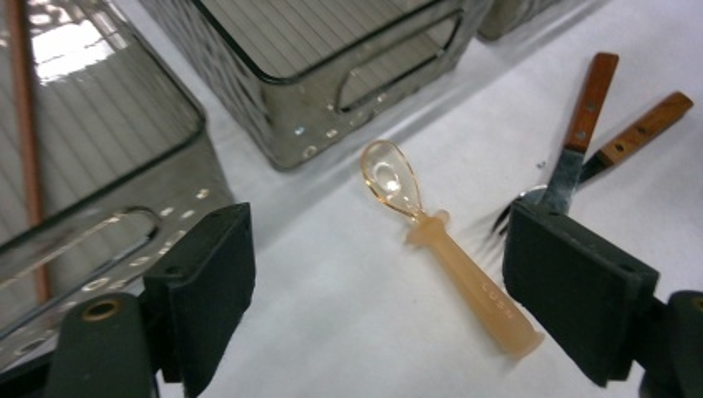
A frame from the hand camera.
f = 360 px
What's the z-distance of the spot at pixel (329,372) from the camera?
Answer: 16.6 cm
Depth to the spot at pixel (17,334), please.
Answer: 13.4 cm
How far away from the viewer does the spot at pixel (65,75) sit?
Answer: 20.7 cm
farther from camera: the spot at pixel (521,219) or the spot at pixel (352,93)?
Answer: the spot at pixel (352,93)
